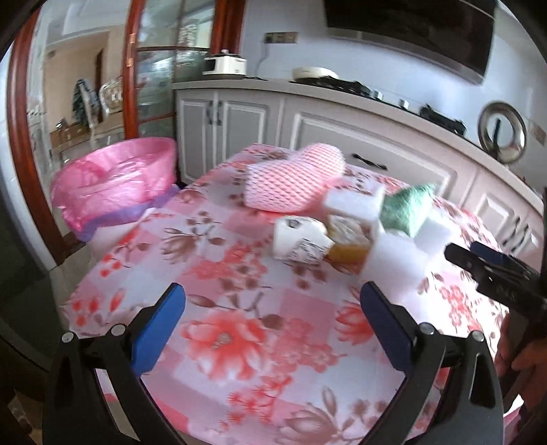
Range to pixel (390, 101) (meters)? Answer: Its depth is about 0.915 m.
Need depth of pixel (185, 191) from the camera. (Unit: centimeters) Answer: Its depth is about 35.4 cm.
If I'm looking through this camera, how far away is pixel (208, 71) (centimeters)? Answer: Its depth is about 102.4 cm.
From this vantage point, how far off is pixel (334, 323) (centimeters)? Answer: The camera is 18.9 cm from pixel (334, 323).
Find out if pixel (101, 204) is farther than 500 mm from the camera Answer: No
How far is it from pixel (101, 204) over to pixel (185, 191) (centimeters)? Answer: roughly 15.6 cm
